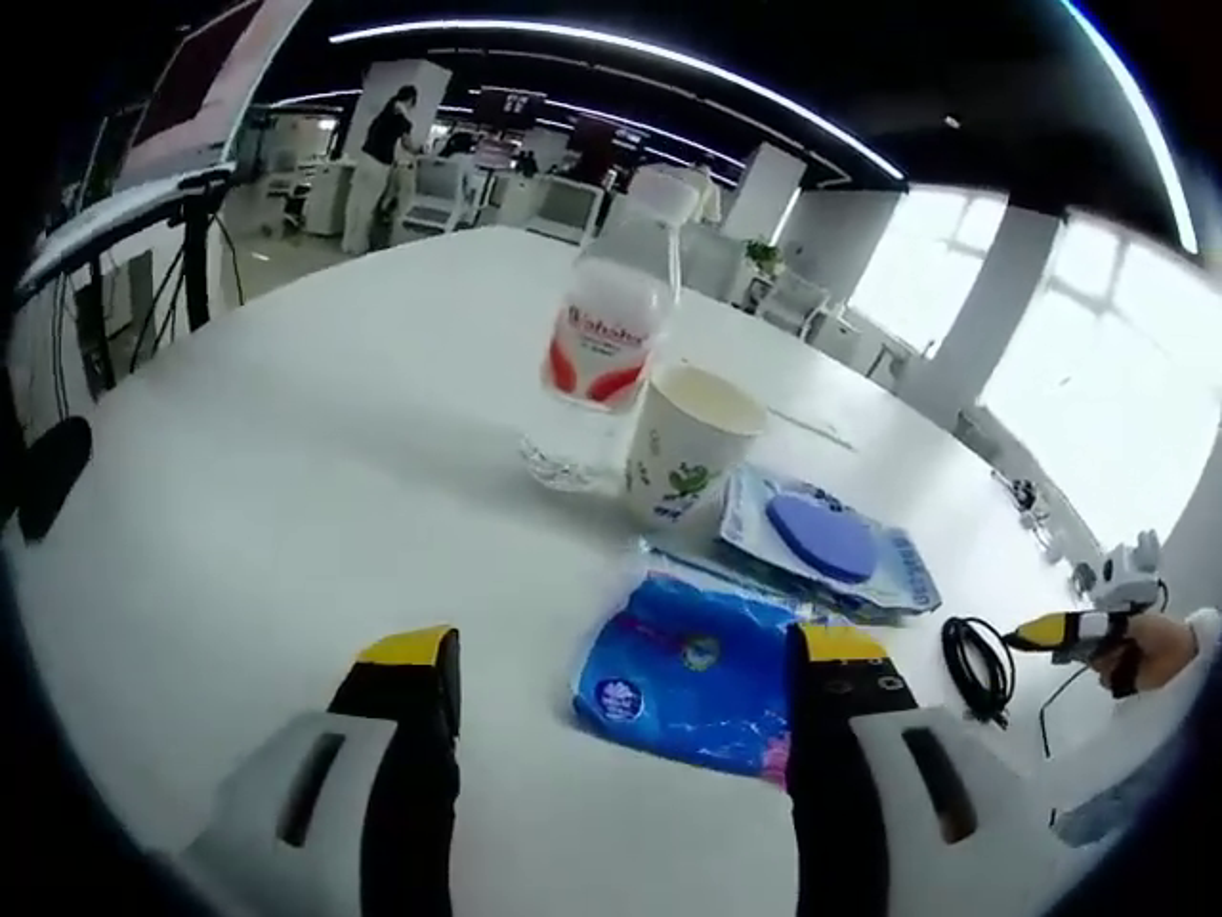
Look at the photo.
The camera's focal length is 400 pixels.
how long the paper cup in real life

9.5 centimetres

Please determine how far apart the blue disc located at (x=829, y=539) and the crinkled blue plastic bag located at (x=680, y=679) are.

17.8 centimetres

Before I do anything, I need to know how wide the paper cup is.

5.3 centimetres

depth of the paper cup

18.7 centimetres

